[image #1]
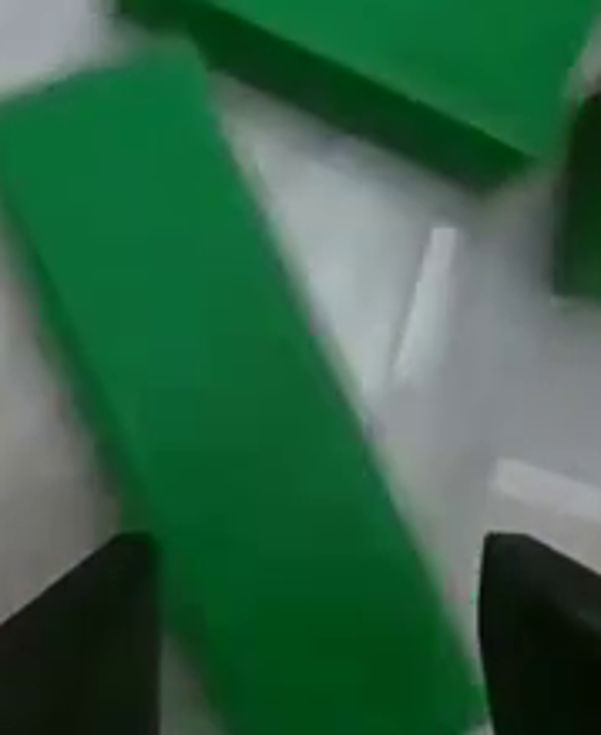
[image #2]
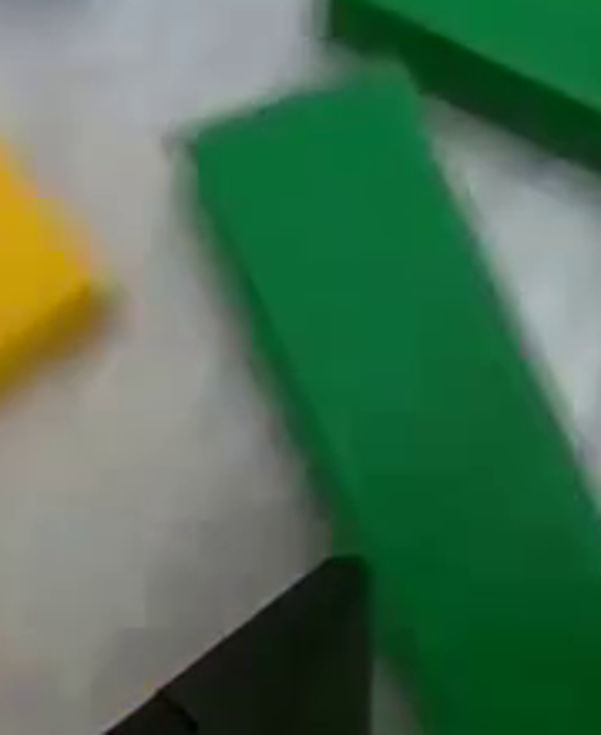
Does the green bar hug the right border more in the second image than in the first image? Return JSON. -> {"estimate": "yes"}
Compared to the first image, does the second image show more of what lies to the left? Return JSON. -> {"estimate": "yes"}
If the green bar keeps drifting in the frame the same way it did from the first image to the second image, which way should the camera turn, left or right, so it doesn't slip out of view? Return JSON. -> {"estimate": "right"}
